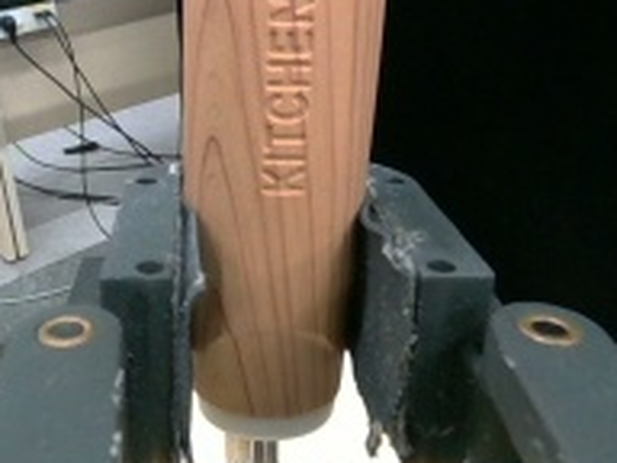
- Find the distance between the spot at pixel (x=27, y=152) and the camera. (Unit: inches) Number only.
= 92
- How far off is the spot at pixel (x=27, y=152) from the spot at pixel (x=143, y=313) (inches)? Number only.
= 98
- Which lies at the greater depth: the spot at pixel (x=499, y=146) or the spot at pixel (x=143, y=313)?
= spot at pixel (x=499, y=146)
